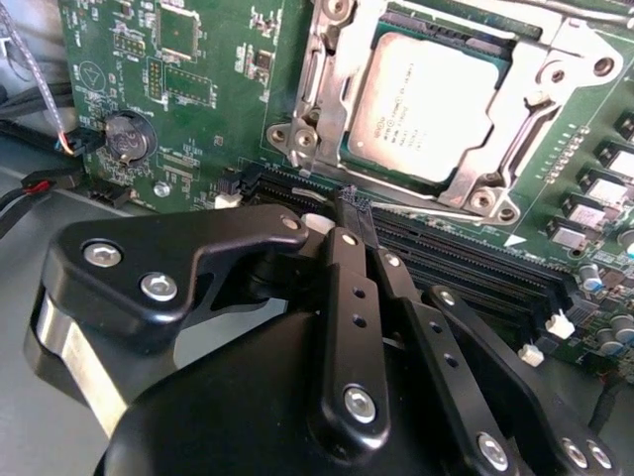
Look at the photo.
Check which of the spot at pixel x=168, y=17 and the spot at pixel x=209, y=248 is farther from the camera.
The spot at pixel x=168, y=17

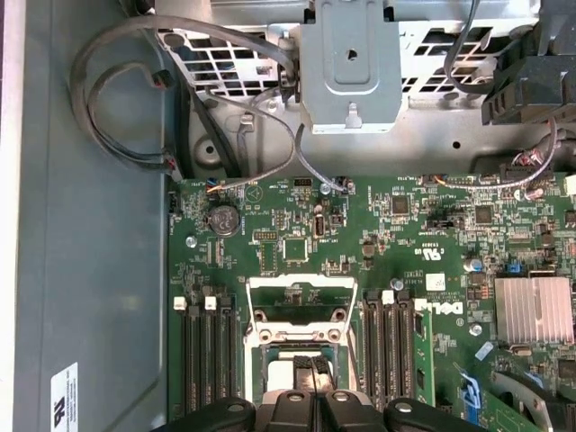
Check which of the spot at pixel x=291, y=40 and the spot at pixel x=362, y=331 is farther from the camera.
The spot at pixel x=362, y=331

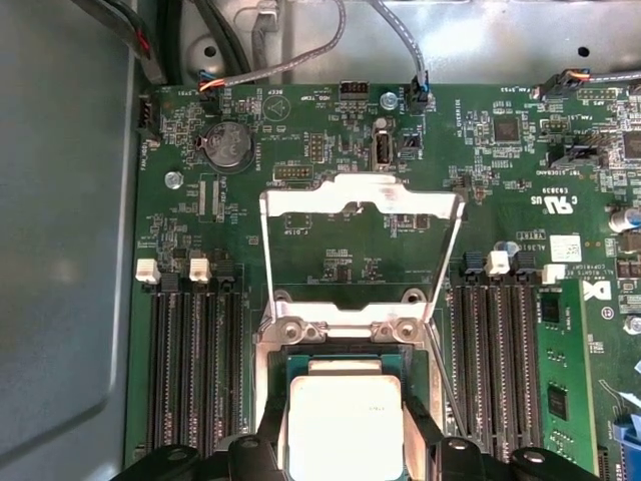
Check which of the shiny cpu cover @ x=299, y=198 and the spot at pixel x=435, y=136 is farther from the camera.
The spot at pixel x=435, y=136

